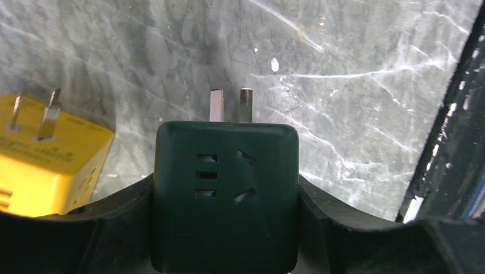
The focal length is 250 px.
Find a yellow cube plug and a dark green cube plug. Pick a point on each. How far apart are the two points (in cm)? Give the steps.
Yellow cube plug: at (46, 165), depth ≈ 10.5 cm
Dark green cube plug: at (225, 171), depth ≈ 9.1 cm
Offset across the image ≈ 7.8 cm
Depth offset = 10.5 - 9.1 = 1.4 cm
Total distance = sqrt(offset across the image^2 + depth offset^2) = sqrt(7.8^2 + 1.4^2) = 7.9 cm
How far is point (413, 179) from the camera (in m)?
0.209
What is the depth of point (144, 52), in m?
0.146
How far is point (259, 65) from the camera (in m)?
0.158
